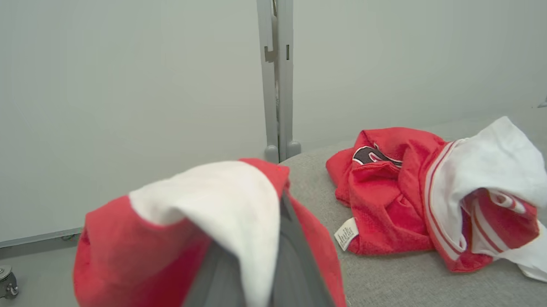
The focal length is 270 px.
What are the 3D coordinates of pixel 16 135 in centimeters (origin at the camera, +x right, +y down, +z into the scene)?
(-60.6, -4.4, 57.3)

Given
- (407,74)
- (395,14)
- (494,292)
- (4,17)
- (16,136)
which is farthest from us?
(407,74)

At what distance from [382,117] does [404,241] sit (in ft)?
2.085

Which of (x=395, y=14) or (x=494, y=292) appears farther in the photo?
(x=395, y=14)

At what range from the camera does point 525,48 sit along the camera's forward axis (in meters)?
0.866

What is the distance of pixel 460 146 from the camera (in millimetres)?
287

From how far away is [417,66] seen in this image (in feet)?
2.604

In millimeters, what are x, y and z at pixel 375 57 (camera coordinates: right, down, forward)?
(270, -256, 748)

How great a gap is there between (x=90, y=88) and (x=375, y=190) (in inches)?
24.62

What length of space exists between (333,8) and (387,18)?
0.151 metres

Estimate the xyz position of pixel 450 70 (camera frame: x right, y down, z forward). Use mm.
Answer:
(516, -243, 830)

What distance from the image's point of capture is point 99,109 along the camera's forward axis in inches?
23.88

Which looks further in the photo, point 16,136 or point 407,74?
point 407,74

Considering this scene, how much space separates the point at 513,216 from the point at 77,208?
87.7 centimetres

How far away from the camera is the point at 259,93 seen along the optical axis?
2.318ft

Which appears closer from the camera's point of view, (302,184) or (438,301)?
(438,301)

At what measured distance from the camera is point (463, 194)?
24.2 centimetres

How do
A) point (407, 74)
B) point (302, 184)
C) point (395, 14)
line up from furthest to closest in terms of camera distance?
point (407, 74)
point (395, 14)
point (302, 184)

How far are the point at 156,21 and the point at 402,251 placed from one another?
0.615 metres

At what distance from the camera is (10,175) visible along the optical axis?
1.992 feet

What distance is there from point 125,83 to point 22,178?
367 millimetres

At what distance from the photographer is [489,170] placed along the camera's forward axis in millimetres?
245

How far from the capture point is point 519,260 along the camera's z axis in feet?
0.837
